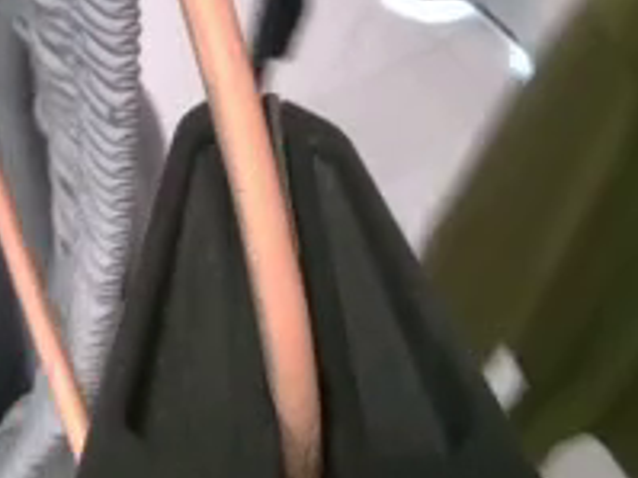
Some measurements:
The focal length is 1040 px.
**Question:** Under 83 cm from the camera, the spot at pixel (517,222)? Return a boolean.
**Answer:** True

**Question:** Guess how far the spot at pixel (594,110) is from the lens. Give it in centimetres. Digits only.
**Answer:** 46.0

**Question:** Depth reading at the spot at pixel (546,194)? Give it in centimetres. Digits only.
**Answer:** 49.2

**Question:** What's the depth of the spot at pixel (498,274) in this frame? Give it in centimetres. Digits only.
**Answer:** 53.2

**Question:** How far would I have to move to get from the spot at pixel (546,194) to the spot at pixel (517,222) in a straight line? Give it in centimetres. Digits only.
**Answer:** 2.3

